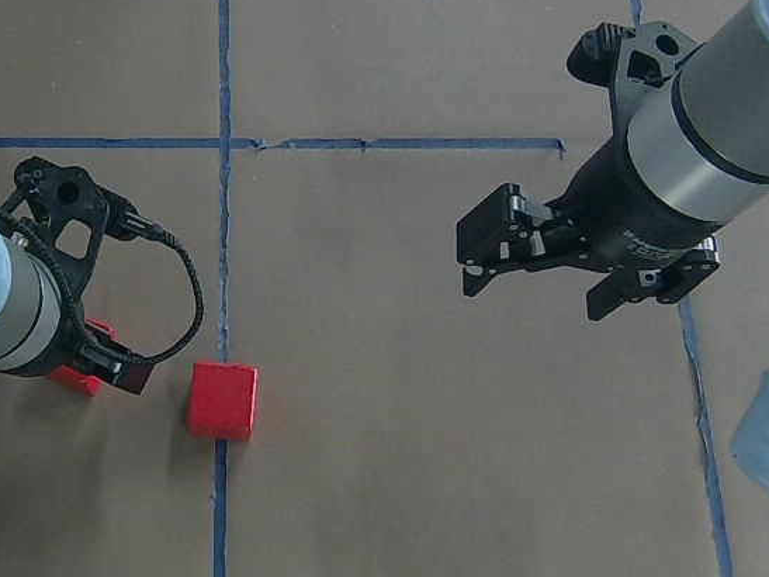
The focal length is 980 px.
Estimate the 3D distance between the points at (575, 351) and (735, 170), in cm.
38.5
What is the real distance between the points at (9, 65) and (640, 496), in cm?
67.1
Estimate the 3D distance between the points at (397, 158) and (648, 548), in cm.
38.5
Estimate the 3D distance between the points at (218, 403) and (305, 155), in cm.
25.8
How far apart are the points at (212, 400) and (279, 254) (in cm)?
16.0
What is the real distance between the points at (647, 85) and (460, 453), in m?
0.36
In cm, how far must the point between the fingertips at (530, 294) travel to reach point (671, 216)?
15.9
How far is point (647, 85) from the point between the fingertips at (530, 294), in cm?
17.8
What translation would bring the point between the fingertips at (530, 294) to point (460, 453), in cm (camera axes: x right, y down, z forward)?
-2.0, 13.3, 12.7
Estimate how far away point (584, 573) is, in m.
0.77
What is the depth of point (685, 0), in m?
0.96
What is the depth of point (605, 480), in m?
0.80
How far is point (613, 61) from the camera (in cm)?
55.6
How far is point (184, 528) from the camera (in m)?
0.78
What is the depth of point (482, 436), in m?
0.80
